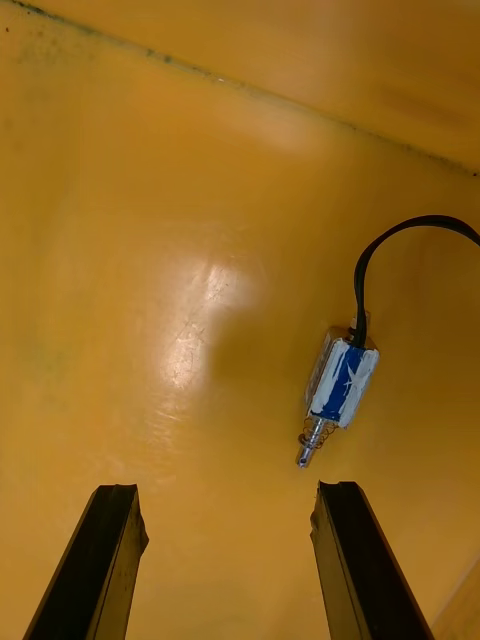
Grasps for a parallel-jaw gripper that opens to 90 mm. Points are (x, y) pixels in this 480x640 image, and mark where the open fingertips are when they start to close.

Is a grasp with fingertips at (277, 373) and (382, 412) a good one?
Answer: Yes

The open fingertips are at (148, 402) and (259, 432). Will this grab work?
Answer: No

